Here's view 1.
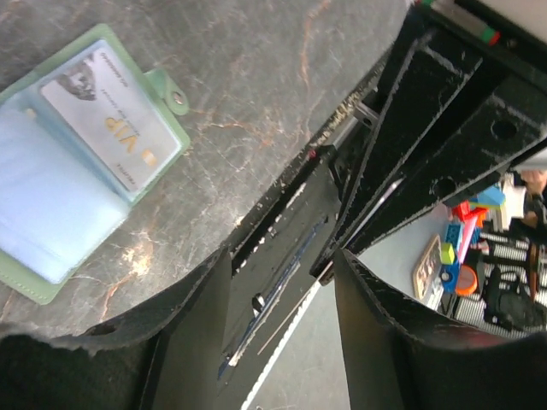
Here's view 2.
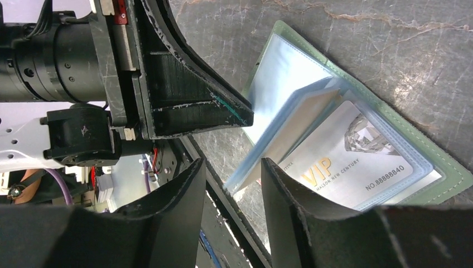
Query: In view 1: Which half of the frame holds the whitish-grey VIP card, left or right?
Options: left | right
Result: left
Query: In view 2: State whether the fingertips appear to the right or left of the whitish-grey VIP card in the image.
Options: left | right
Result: left
